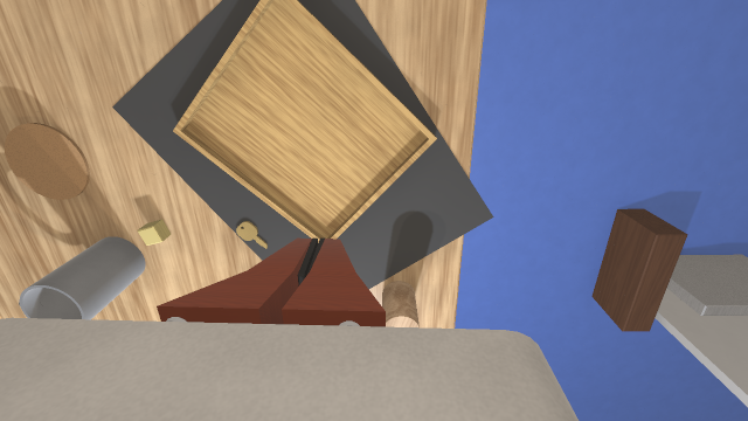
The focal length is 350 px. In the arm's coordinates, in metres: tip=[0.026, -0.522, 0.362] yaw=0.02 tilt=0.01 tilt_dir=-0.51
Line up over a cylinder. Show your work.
Cylinder: at (400, 305)
Spot straight below the gripper: (361, 119)
Offset right in the picture ~ 0.048 m
Offset up in the picture ~ -0.211 m
Picture right, in the arm's axes = (cos(yaw), sin(yaw)) = (cos(0.02), sin(0.02)) = (1.000, 0.020)
Picture up, in the arm's axes = (-sin(yaw), cos(yaw)) = (-0.020, 1.000)
Move = offset right * picture right + offset up * picture up = 0.048 * (1.000, 0.020) + (-0.211) * (-0.020, 1.000) = (0.052, -0.210) m
New position = tip + move = (0.026, -0.522) + (0.052, -0.210) = (0.078, -0.732) m
Distance to move = sqrt(0.052**2 + (-0.210)**2) = 0.216 m
Lined up before the move (within 0.02 m)? 0.216 >= 0.02, so no
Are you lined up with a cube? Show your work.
Cube: at (154, 232)
Spot straight below the gripper: (361, 119)
Offset right in the picture ~ -0.248 m
Offset up in the picture ~ -0.132 m
Picture right, in the arm's axes = (cos(yaw), sin(yaw)) = (cos(0.02), sin(0.02)) = (1.000, 0.020)
Picture up, in the arm's axes = (-sin(yaw), cos(yaw)) = (-0.020, 1.000)
Move = offset right * picture right + offset up * picture up = -0.248 * (1.000, 0.020) + (-0.132) * (-0.020, 1.000) = (-0.245, -0.137) m
New position = tip + move = (0.026, -0.522) + (-0.245, -0.137) = (-0.219, -0.659) m
Distance to move = sqrt((-0.245)**2 + (-0.137)**2) = 0.281 m
Lined up (within 0.02 m)? 0.281 >= 0.02, so no
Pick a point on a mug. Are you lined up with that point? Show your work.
Mug: at (84, 282)
Spot straight below the gripper: (361, 119)
Offset right in the picture ~ -0.296 m
Offset up in the picture ~ -0.163 m
Picture right, in the arm's axes = (cos(yaw), sin(yaw)) = (cos(0.02), sin(0.02)) = (1.000, 0.020)
Picture up, in the arm's axes = (-sin(yaw), cos(yaw)) = (-0.020, 1.000)
Move = offset right * picture right + offset up * picture up = -0.296 * (1.000, 0.020) + (-0.163) * (-0.020, 1.000) = (-0.293, -0.169) m
New position = tip + move = (0.026, -0.522) + (-0.293, -0.169) = (-0.267, -0.691) m
Distance to move = sqrt((-0.293)**2 + (-0.169)**2) = 0.338 m
Lined up (within 0.02 m)? 0.338 >= 0.02, so no
